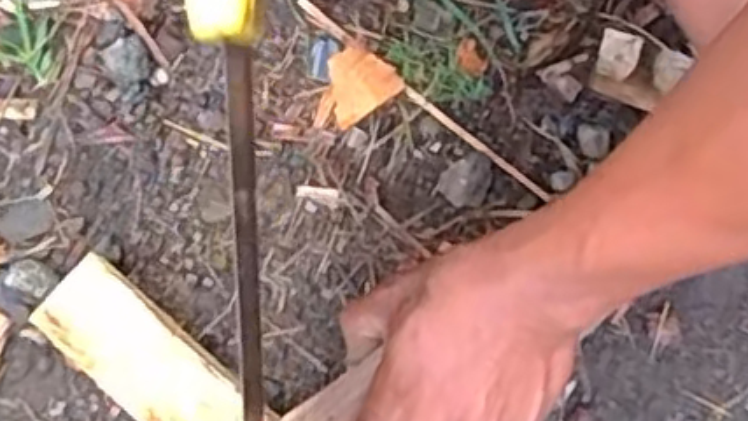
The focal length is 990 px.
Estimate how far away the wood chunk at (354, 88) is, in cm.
61.2
